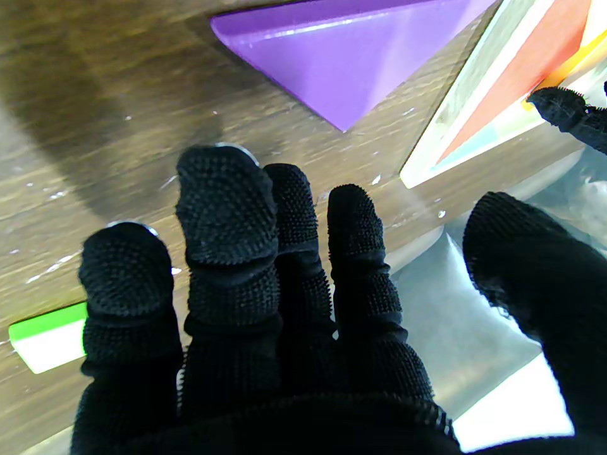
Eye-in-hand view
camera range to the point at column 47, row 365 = 6.5 inches.
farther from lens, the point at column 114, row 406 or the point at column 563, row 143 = The point at column 563, row 143.
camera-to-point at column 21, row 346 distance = 5.5 inches.
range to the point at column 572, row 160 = 27.3 inches.
